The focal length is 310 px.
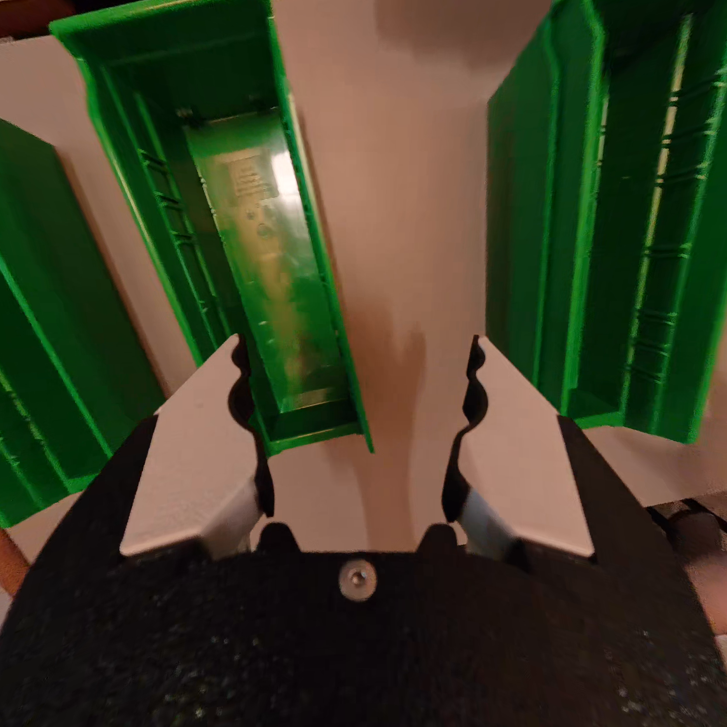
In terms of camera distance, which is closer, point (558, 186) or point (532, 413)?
point (532, 413)

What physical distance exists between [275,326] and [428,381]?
0.172 metres

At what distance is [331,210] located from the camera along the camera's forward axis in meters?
0.279

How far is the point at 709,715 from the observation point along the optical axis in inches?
1.61

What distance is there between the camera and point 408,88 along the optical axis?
0.834ft

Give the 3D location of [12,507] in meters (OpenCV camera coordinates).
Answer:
(-0.274, 0.112, 0.242)

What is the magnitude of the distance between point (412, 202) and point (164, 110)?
7.78 inches

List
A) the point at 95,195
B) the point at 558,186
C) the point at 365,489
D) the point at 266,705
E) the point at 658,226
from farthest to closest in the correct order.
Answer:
the point at 365,489 → the point at 95,195 → the point at 658,226 → the point at 558,186 → the point at 266,705

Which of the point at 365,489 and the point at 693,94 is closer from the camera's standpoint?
the point at 693,94

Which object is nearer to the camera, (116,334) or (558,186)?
(558,186)

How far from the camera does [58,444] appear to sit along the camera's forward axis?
27.9cm

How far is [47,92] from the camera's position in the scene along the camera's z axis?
0.766 feet

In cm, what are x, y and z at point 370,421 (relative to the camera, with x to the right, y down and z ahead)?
(0.8, 6.6, 35.4)

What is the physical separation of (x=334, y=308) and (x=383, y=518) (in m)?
0.308

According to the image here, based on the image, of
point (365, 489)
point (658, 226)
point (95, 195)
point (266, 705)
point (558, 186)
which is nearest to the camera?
point (266, 705)

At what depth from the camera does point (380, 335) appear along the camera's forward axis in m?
0.321

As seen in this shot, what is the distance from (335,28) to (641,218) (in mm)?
269

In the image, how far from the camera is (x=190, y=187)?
239 millimetres

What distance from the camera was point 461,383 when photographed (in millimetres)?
349

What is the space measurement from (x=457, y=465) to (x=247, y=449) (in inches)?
2.01

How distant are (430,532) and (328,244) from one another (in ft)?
0.889

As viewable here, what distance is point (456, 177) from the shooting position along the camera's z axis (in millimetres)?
279

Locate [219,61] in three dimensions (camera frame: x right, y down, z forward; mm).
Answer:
(-87, -182, 189)
